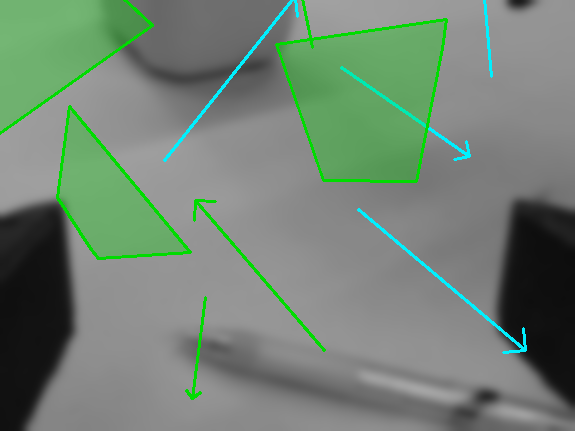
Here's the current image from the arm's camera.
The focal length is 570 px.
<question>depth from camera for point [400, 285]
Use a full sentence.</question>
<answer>Point [400, 285] sits 21.4 cm from the camera.</answer>
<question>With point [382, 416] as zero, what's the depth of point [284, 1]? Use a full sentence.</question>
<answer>The depth of point [284, 1] minus the depth of point [382, 416] comes out to 9.6 cm.</answer>
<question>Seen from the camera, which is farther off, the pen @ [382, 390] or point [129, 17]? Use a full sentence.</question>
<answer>Of the pen @ [382, 390] and point [129, 17], the more remote from the camera is point [129, 17].</answer>
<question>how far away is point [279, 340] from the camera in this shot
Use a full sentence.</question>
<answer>Relative to the camera, point [279, 340] sits at a depth of 18.4 cm.</answer>
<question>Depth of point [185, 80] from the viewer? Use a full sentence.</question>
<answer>The depth at point [185, 80] is 27.9 cm.</answer>
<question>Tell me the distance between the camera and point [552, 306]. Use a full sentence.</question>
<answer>The camera is separated from point [552, 306] by 9.2 cm.</answer>
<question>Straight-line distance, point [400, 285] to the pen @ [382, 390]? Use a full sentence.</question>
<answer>From point [400, 285] to the pen @ [382, 390] it is 5.1 cm.</answer>
